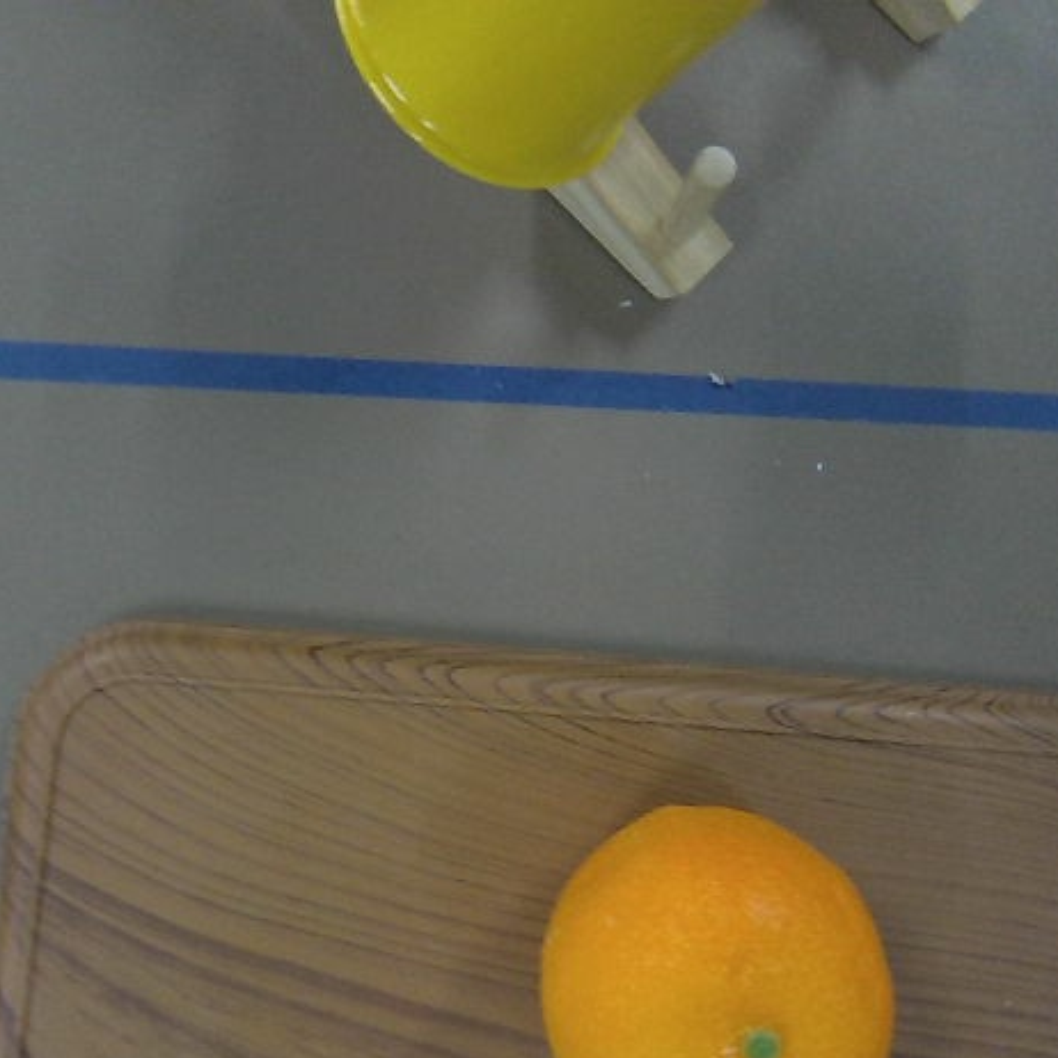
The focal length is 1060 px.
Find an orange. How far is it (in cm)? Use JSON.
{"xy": [717, 958], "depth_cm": 20.8}
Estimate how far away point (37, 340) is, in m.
0.278
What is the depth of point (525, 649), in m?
0.278
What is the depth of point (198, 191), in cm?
28.1
